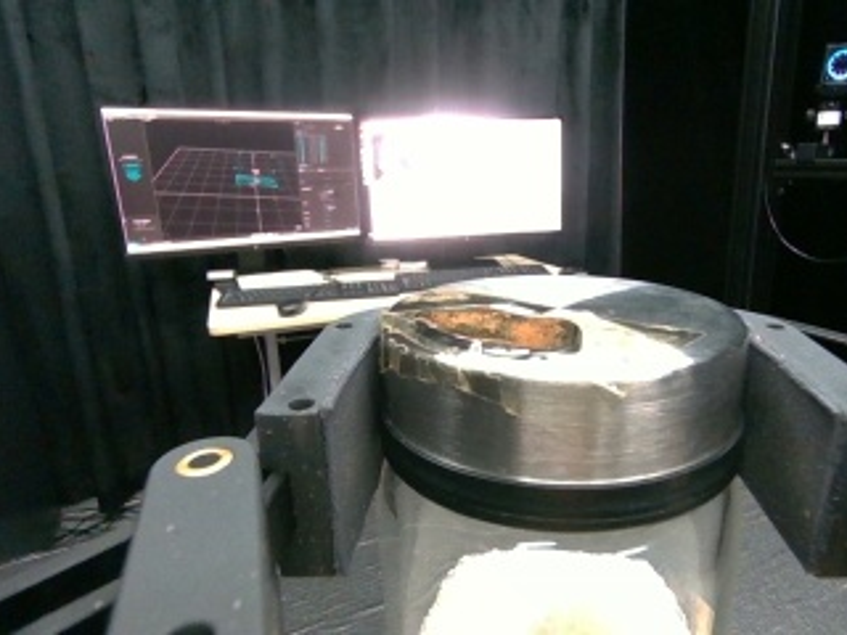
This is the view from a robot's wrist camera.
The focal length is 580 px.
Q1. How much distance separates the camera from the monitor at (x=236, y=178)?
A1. 166 centimeters

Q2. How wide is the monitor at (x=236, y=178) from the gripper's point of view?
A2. 39 centimeters

